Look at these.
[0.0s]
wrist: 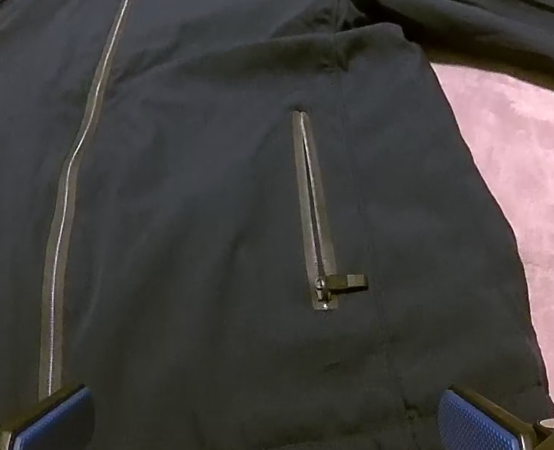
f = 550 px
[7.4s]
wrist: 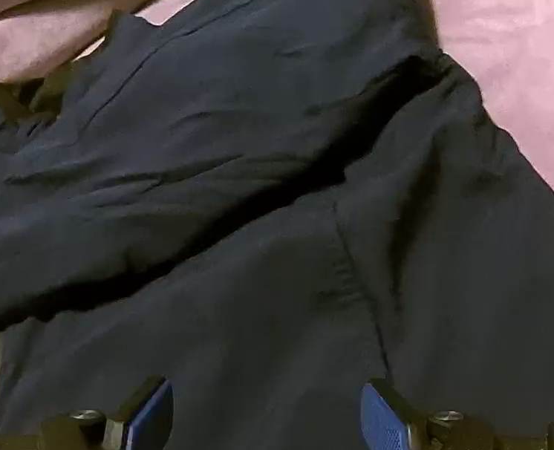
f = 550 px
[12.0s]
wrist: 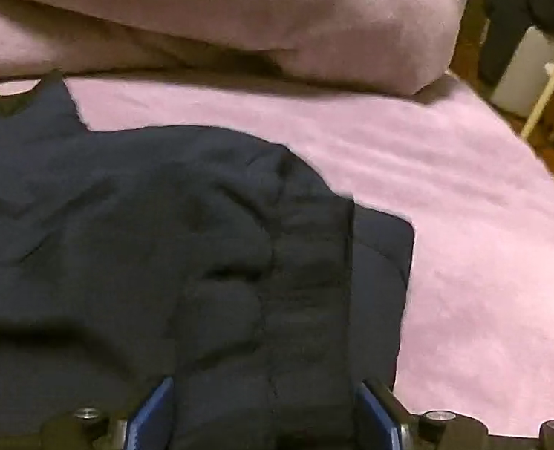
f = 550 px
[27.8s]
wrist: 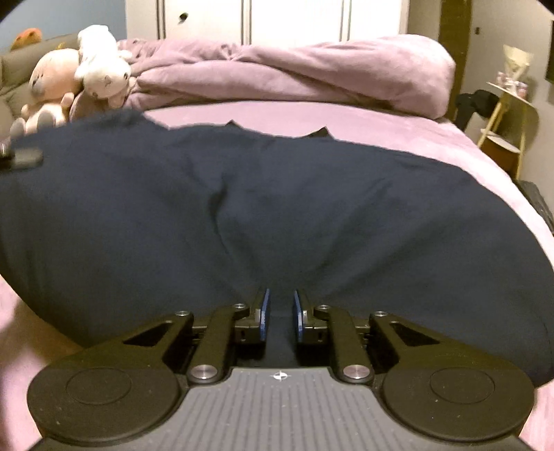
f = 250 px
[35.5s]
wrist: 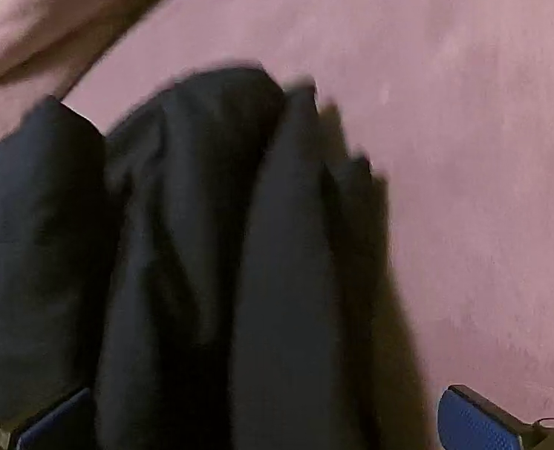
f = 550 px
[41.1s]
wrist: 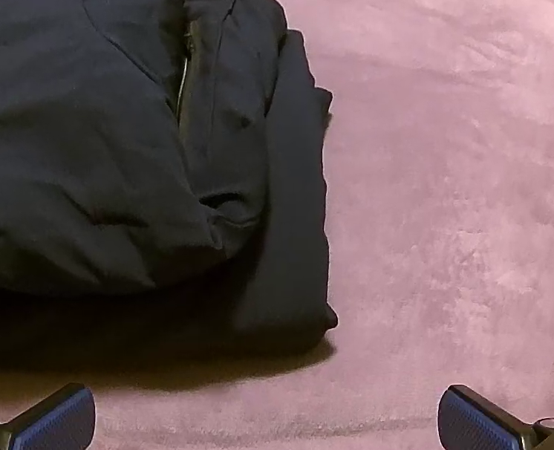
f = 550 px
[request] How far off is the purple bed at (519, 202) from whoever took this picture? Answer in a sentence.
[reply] The distance from the camera to the purple bed at (519, 202) is 329 millimeters.
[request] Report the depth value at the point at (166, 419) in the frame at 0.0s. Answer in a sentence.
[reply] The point at (166, 419) in the frame at 0.0s has a depth from the camera of 294 millimeters.
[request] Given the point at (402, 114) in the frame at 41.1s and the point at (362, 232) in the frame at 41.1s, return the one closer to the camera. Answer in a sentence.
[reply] Between the point at (402, 114) in the frame at 41.1s and the point at (362, 232) in the frame at 41.1s, the one closer to the camera is the point at (362, 232) in the frame at 41.1s.
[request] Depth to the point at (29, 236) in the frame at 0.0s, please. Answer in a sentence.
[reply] The distance between the camera and the point at (29, 236) in the frame at 0.0s comes out to 387 millimeters.
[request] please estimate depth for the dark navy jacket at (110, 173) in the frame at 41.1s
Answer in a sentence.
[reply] The dark navy jacket at (110, 173) in the frame at 41.1s sits 225 millimeters from the camera.
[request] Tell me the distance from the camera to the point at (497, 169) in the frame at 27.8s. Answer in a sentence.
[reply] The camera depth at the point at (497, 169) in the frame at 27.8s is 412 millimeters.
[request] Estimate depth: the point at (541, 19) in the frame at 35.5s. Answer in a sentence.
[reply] The point at (541, 19) in the frame at 35.5s appears at a camera distance of 215 millimeters.
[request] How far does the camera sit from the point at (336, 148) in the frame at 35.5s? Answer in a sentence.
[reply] The z-distance from the camera to the point at (336, 148) in the frame at 35.5s is 263 millimeters.
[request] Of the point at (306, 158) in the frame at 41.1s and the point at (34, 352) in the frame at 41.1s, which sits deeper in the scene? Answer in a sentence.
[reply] Comparing the point at (306, 158) in the frame at 41.1s with the point at (34, 352) in the frame at 41.1s, the object at greater depth is the point at (306, 158) in the frame at 41.1s.
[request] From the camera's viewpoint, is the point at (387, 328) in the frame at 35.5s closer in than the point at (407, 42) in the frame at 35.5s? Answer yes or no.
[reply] yes
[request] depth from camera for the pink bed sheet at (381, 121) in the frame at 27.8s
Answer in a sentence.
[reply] The camera sees the pink bed sheet at (381, 121) in the frame at 27.8s at a depth of 535 millimeters.
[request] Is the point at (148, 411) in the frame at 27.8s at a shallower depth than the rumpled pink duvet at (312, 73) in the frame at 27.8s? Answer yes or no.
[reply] yes
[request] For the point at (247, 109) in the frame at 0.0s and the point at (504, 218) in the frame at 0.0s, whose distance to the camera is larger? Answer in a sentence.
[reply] Of the point at (247, 109) in the frame at 0.0s and the point at (504, 218) in the frame at 0.0s, the more remote from the camera is the point at (247, 109) in the frame at 0.0s.
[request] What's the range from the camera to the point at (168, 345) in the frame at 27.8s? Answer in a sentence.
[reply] Measured from the camera, the point at (168, 345) in the frame at 27.8s is 65 millimeters away.
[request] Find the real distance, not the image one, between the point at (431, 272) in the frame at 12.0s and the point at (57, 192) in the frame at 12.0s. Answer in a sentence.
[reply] The vector from the point at (431, 272) in the frame at 12.0s to the point at (57, 192) in the frame at 12.0s has a length of 202 millimeters.
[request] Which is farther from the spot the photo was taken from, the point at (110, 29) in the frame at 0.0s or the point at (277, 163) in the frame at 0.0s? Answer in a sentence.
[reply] From the camera's viewpoint, the farther of the point at (110, 29) in the frame at 0.0s and the point at (277, 163) in the frame at 0.0s is the point at (110, 29) in the frame at 0.0s.
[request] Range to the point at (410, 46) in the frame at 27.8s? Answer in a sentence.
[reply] By my estimate, the point at (410, 46) in the frame at 27.8s is 525 millimeters from the camera.
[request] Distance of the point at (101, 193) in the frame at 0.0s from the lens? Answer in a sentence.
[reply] The camera depth at the point at (101, 193) in the frame at 0.0s is 401 millimeters.
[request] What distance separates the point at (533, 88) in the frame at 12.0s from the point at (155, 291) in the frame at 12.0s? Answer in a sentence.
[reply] Going straight from the point at (533, 88) in the frame at 12.0s to the point at (155, 291) in the frame at 12.0s covers 2079 millimeters.
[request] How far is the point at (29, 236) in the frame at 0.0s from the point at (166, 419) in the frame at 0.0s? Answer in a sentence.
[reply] The estimated distance from the point at (166, 419) in the frame at 0.0s to the point at (29, 236) in the frame at 0.0s is 185 millimeters.
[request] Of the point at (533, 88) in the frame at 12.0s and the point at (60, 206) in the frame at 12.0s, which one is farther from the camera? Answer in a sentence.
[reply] Depth comparison of the point at (60, 206) in the frame at 12.0s and the point at (533, 88) in the frame at 12.0s: the farther is the point at (533, 88) in the frame at 12.0s.
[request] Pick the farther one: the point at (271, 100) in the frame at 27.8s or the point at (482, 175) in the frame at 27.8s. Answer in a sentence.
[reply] From the camera's viewpoint, the farther of the point at (271, 100) in the frame at 27.8s and the point at (482, 175) in the frame at 27.8s is the point at (271, 100) in the frame at 27.8s.
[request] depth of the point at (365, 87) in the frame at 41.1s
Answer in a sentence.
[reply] The point at (365, 87) in the frame at 41.1s has a depth from the camera of 415 millimeters.
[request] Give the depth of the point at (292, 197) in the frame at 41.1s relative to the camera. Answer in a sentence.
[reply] The camera depth at the point at (292, 197) in the frame at 41.1s is 271 millimeters.
